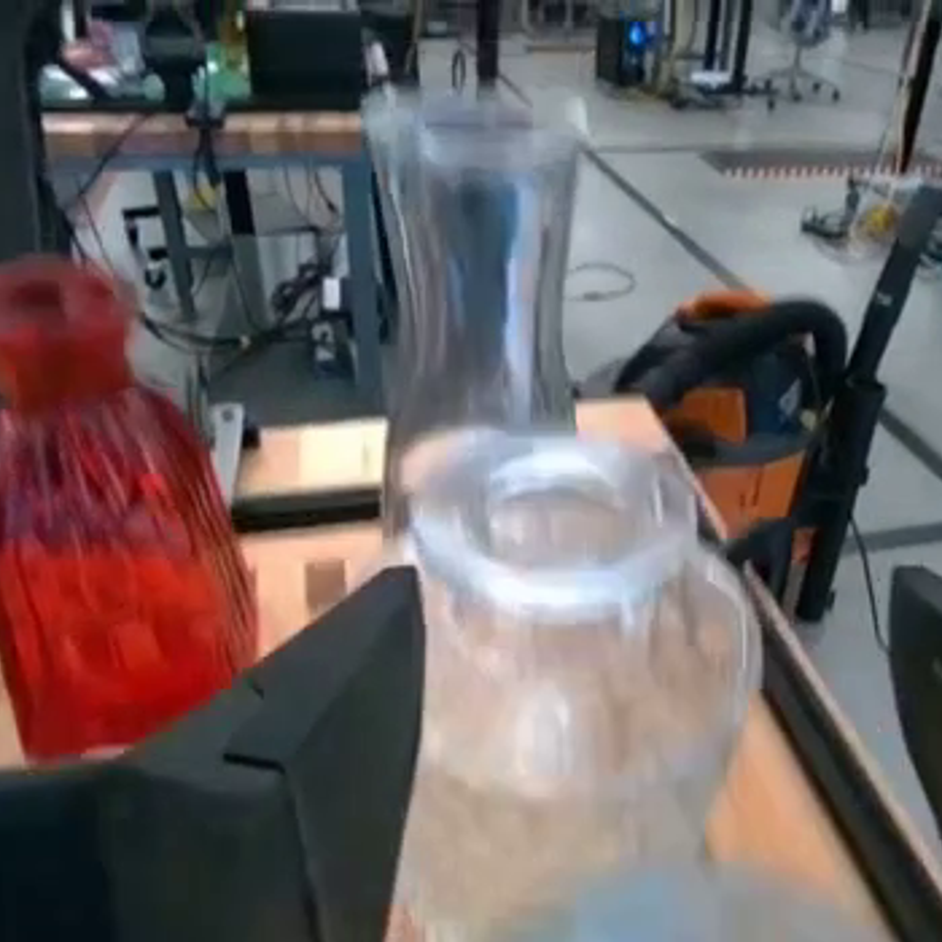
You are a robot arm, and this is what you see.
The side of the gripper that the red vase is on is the left.
